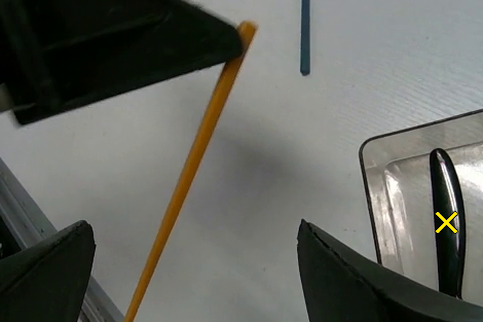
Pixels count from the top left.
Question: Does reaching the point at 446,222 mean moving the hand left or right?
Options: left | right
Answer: right

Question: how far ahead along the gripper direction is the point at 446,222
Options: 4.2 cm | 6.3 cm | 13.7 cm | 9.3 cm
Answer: 6.3 cm

